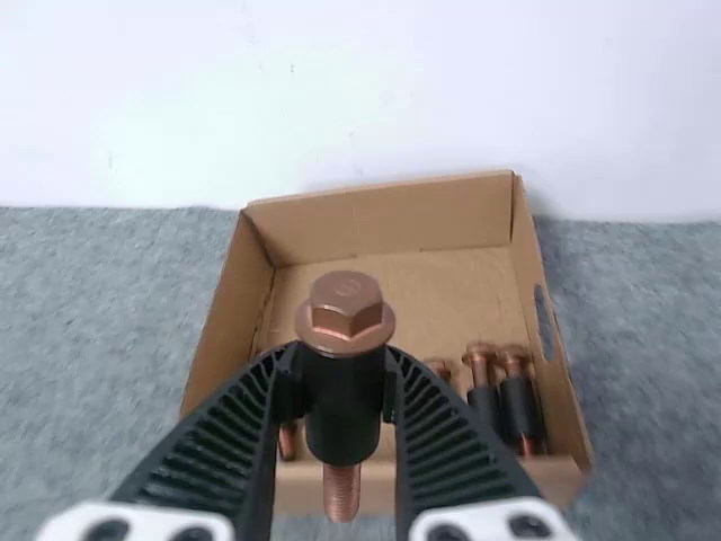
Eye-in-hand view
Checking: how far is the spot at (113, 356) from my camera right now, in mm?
Somewhere near 386 mm.
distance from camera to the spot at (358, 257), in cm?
I'd say 38.8 cm.
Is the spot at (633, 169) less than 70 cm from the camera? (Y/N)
Y
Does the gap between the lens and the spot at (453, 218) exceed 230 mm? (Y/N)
Y
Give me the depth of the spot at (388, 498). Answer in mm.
Roughly 250 mm.
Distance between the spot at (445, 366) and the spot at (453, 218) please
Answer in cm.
Just about 10.3 cm.
